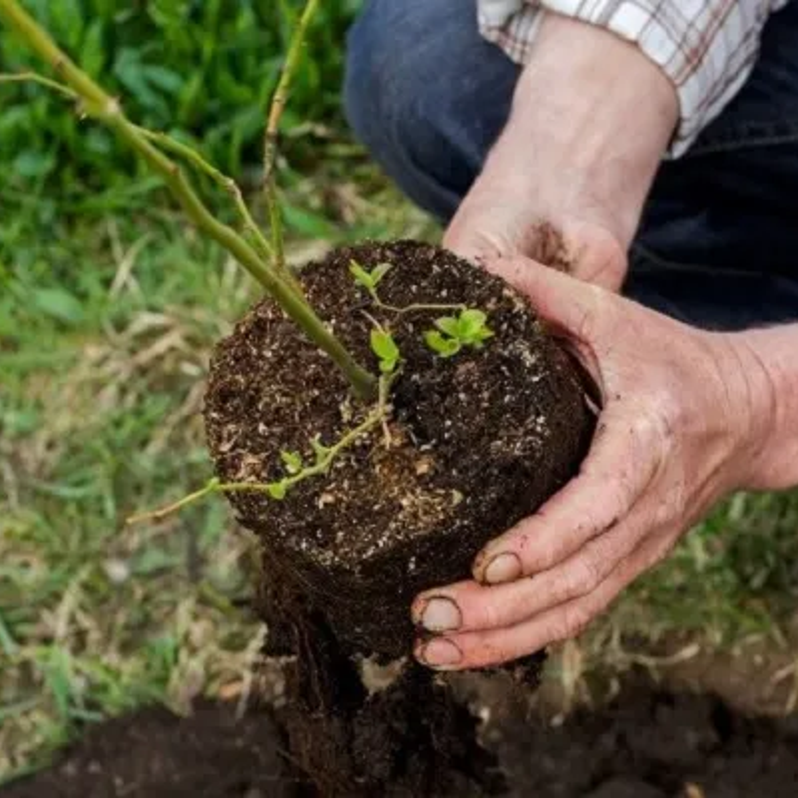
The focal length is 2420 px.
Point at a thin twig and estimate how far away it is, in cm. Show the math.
Pixel: (296, 477)
Opposite edges: (128, 525), (388, 413)
Apparent span = √((388 - 128)² + (525 - 413)²) = 283 px
Physical span ≈ 10.5 cm
Distance from the camera = focal length · physical span / apparent span = 2420 · 10.5 / 283 = 89.8 cm
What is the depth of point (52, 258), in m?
1.52
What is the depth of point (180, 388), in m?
1.46
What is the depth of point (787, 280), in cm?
128.0
